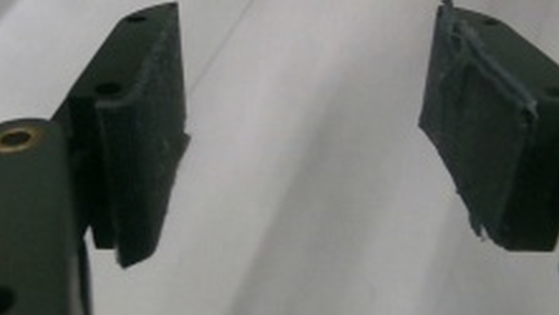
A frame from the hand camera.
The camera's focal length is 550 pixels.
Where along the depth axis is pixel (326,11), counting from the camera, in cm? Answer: That's 18.5 cm.
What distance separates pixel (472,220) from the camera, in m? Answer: That's 0.153 m.
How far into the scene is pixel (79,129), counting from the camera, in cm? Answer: It's roughly 7.8 cm from the lens.
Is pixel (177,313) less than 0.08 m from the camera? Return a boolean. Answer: False
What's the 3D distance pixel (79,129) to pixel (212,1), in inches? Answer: 4.9 in or so.
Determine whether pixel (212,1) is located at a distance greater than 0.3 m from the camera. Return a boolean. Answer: False
